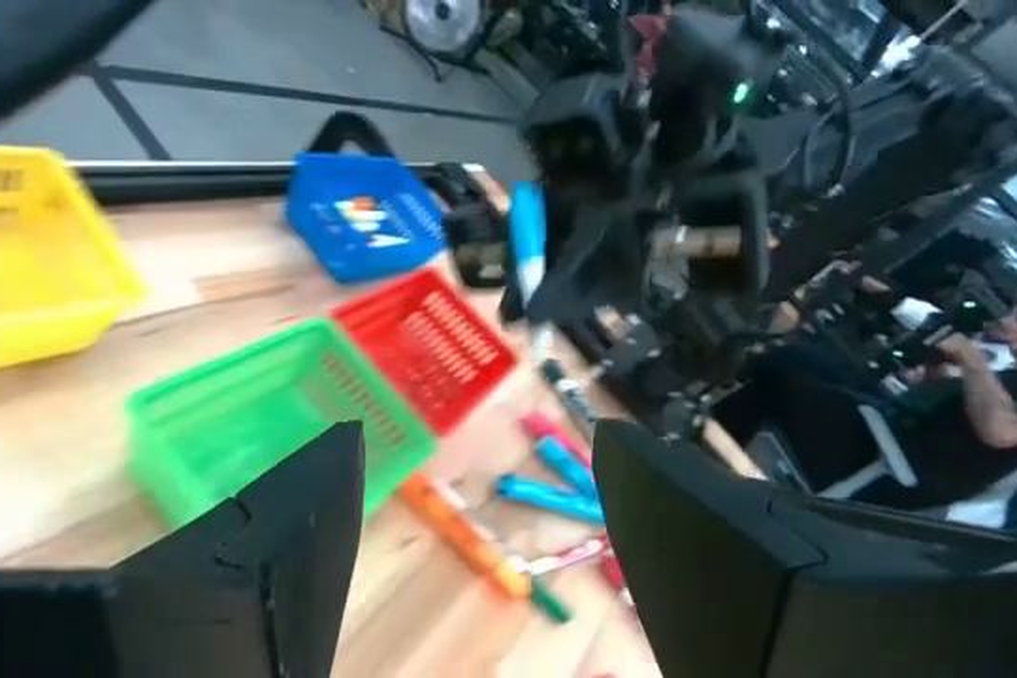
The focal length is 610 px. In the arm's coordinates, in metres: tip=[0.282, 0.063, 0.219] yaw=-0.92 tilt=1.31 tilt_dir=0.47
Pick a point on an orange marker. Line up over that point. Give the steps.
Orange marker: pixel (428, 496)
Going straight down, the gripper lands: below the image
Gap right in the image ~ 0.130 m
Gap up in the image ~ 0.185 m
Image right, in the arm's axes = (cos(yaw), sin(yaw)) = (cos(-0.92), sin(-0.92)) = (0.606, -0.796)
Image up, in the arm's axes = (-sin(yaw), cos(yaw)) = (0.796, 0.606)
Move = gap right * image right + gap up * image up = 0.130 * (0.606, -0.796) + 0.185 * (0.796, 0.606) = (0.226, 0.009) m
Target = tip + move = (0.282, 0.063) + (0.226, 0.009) = (0.508, 0.072) m
Distance to move = sqrt(0.226**2 + 0.009**2) = 0.226 m
Lined up before moving (within 0.02 m)? 0.226 >= 0.02, so no
